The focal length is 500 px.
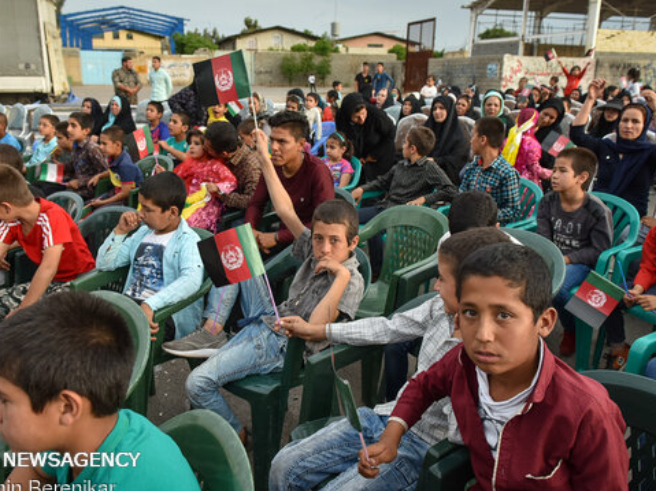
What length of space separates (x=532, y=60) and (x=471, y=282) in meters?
26.5

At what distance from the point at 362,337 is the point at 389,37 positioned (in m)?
59.8

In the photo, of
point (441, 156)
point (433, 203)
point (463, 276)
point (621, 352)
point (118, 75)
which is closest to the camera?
point (463, 276)

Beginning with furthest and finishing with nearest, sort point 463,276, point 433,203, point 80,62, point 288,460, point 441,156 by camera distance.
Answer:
1. point 80,62
2. point 441,156
3. point 433,203
4. point 288,460
5. point 463,276

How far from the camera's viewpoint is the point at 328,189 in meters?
3.59

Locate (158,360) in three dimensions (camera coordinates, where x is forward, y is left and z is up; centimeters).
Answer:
(266, 91, -62)

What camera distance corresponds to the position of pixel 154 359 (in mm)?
2584

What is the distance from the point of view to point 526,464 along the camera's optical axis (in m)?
1.30

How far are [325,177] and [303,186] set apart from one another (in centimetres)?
17

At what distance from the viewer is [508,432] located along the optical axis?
1332 millimetres

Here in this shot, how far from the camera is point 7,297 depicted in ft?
10.3

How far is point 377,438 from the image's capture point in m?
1.80

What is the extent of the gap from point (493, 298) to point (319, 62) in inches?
1333

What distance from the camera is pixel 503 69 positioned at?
23.1 metres

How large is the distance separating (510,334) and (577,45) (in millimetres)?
36912

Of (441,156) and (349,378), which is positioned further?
(441,156)

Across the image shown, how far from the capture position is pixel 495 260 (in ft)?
4.41

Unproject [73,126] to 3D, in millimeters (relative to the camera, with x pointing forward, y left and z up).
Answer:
(5531, 2892, 1352)

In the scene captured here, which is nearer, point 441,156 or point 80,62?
point 441,156

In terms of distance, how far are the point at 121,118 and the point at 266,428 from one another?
7172mm

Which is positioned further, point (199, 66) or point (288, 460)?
point (199, 66)

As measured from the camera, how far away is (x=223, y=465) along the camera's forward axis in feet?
3.87

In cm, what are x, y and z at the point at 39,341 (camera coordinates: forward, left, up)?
(113, 67, -22)
